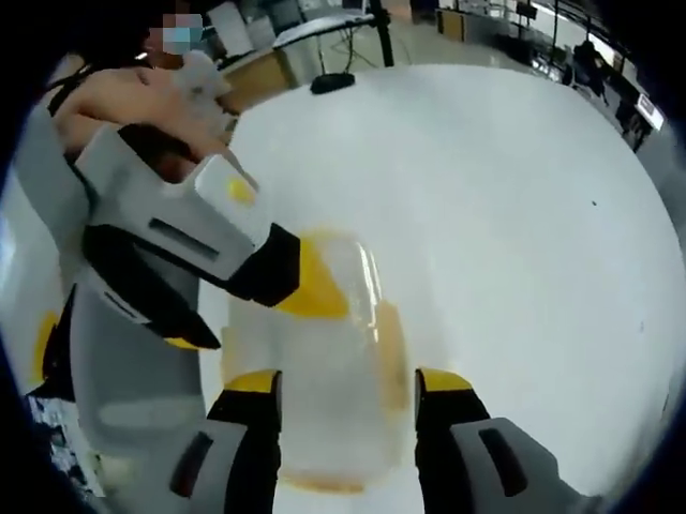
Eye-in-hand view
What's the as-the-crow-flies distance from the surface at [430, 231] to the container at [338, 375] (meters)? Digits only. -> 0.164
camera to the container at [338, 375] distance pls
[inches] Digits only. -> 7.3
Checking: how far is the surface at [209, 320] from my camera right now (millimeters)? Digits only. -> 236
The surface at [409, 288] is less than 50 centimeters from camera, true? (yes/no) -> yes
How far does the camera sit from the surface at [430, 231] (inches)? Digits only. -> 8.6
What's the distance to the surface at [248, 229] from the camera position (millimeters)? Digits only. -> 60
